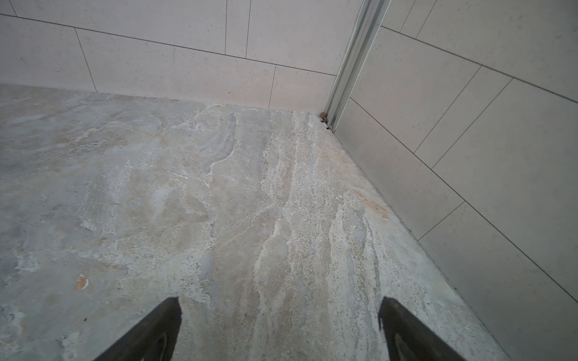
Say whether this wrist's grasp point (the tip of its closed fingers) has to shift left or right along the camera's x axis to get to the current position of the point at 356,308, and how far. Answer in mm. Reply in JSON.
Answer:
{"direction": "right", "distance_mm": 70}

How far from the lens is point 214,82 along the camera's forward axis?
0.384 metres

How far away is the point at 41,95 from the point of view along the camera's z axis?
305mm

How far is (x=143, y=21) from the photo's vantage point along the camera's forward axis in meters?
0.311

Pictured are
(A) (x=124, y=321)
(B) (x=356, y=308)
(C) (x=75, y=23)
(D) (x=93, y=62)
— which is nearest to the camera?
(A) (x=124, y=321)

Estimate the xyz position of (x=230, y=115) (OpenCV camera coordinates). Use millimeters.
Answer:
(-95, -134, 383)

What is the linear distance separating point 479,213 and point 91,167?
1.504 ft

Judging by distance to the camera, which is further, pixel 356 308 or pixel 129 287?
pixel 356 308

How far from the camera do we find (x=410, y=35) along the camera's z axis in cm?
30.6

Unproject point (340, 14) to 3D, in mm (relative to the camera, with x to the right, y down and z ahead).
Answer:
(109, -301, 366)

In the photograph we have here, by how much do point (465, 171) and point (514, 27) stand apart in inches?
5.57

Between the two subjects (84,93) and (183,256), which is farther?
(84,93)

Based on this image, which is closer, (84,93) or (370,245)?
(370,245)

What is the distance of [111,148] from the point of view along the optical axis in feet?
0.848

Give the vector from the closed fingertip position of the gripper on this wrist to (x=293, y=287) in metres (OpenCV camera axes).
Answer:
(0.013, 0.031, 0.088)

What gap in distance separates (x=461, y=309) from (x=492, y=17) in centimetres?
29.5

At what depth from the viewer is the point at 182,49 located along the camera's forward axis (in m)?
0.343

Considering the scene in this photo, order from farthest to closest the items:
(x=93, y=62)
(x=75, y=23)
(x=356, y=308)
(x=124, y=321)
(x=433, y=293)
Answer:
(x=93, y=62)
(x=75, y=23)
(x=433, y=293)
(x=356, y=308)
(x=124, y=321)

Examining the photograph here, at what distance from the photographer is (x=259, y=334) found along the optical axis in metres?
0.153

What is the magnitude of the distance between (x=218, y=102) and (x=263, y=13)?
0.163 metres

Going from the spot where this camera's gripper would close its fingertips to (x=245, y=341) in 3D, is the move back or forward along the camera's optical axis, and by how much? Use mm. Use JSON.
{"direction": "forward", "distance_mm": 54}

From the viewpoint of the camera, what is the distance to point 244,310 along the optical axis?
0.533 ft

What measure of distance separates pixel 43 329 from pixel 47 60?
0.377m

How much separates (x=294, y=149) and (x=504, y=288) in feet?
1.009

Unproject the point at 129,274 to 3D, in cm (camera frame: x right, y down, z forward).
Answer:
(-12.1, 6.2, 16.3)

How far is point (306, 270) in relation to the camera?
0.644 feet

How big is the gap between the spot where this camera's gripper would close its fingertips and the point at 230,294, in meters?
0.089
